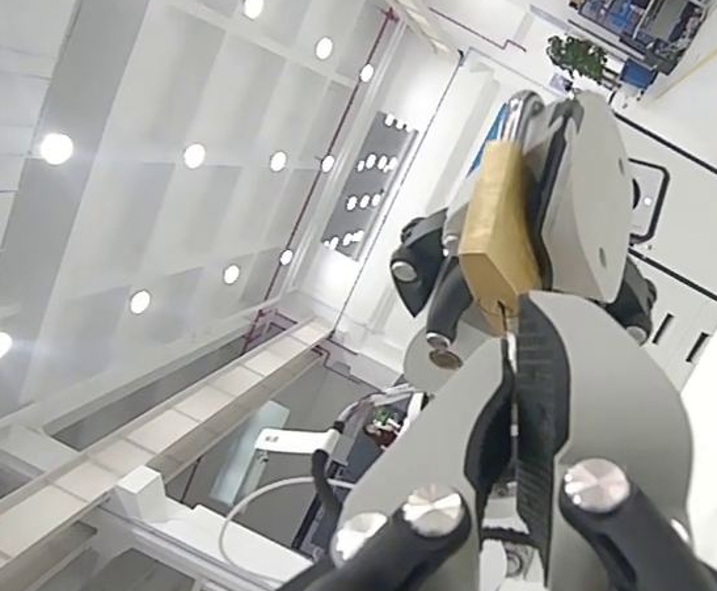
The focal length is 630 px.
**I'd like the distance from the camera to point (404, 510). Reply in plain English.**
I'd say 0.09 metres.

**Give me the range from the camera to point (53, 513). Reply in plain English.**
4.33 metres from the camera.

**I'm wondering how far point (74, 84) is from point (53, 513). Reply in plain English.**
That's roughly 2.77 metres.

**How much distance separates the camera from point (74, 84)? Reply in plain English.**
About 4.42 metres.

**distance camera point (442, 332)
Reply in plain English.**
About 0.20 metres.

**From where this photo was taken, how far away is point (425, 57)? Reply in plain English.**
I'd estimate 6.95 metres.

